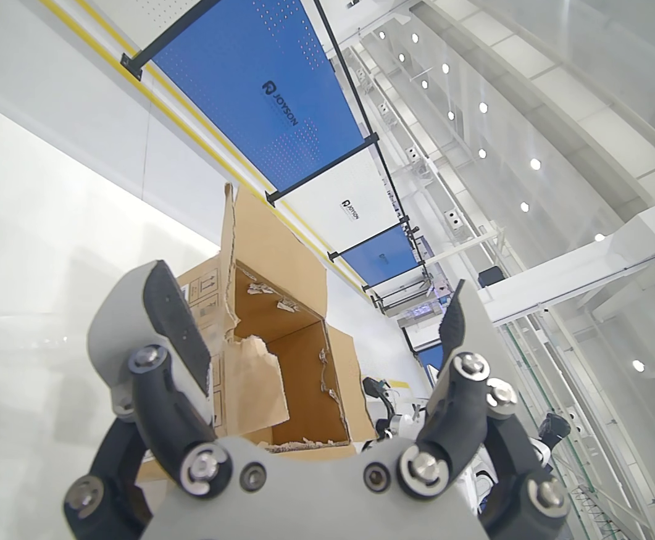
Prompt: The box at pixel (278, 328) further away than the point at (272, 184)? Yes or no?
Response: No.

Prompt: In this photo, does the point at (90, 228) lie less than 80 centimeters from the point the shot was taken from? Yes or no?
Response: Yes.

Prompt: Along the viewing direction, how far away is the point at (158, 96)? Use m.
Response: 1.810

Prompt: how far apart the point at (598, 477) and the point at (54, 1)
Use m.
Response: 11.396

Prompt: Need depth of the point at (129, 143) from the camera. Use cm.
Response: 142.6

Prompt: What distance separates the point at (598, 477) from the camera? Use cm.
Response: 657.9

